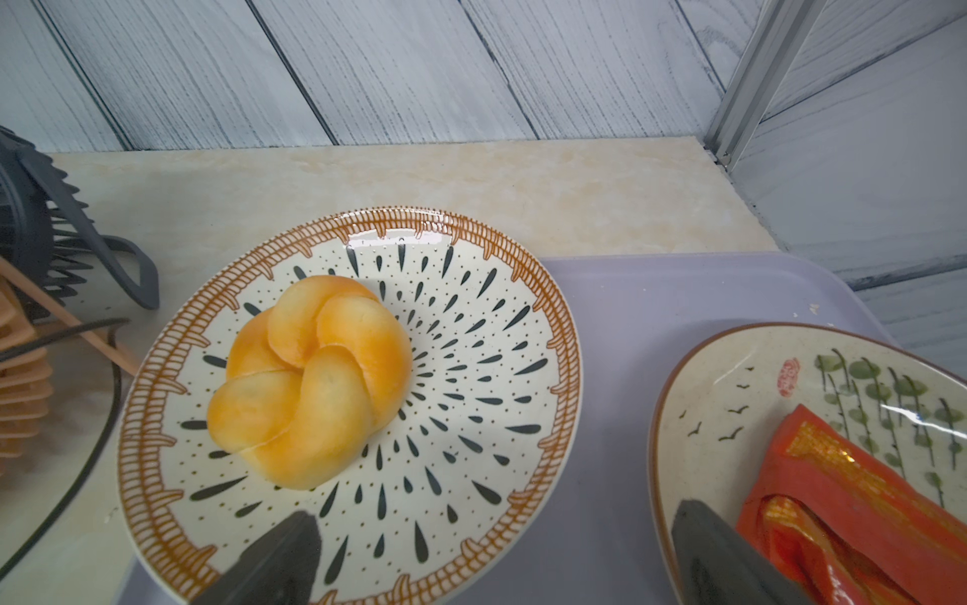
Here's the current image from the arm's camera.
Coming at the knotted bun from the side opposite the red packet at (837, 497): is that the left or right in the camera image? Left
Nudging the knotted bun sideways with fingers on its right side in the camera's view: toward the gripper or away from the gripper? Away from the gripper
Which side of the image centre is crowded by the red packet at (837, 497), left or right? Right
